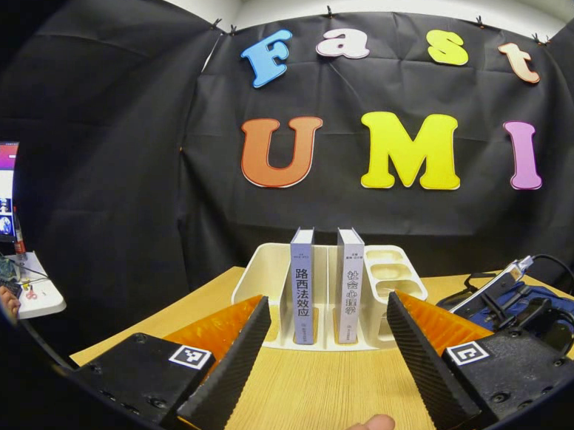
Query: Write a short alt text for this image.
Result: Two books stand in a white organizer on a wooden table, seen from between a gripper's jaws.
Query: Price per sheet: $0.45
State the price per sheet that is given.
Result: The price per sheet is $0.45.
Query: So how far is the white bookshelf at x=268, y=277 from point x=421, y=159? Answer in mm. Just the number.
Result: 601
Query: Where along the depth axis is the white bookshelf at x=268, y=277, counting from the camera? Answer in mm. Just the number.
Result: 544
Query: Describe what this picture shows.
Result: A gripper with two black and orange jaws faces a white holder with two upright books on a wooden table, in front of a black curtain with colorful letters spelling "Fast UMI".
